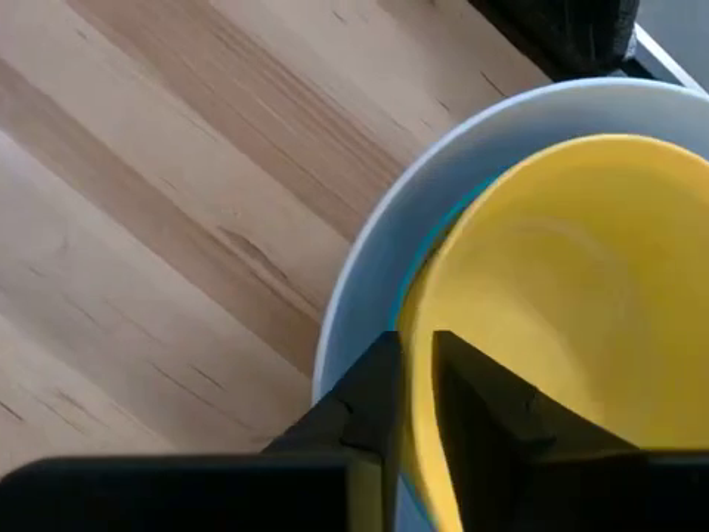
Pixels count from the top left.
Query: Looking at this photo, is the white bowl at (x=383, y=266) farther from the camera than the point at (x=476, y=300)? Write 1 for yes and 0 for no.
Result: 0
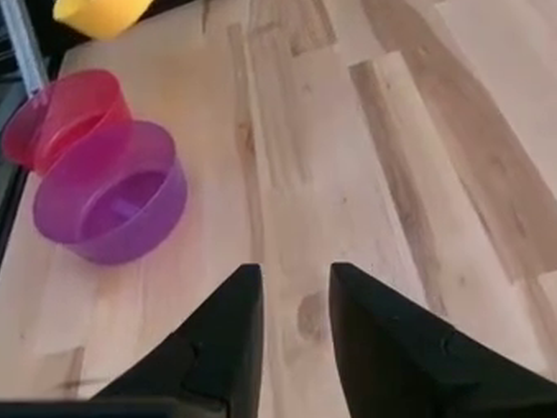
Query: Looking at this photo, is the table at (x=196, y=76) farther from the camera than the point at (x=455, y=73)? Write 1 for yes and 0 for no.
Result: 1
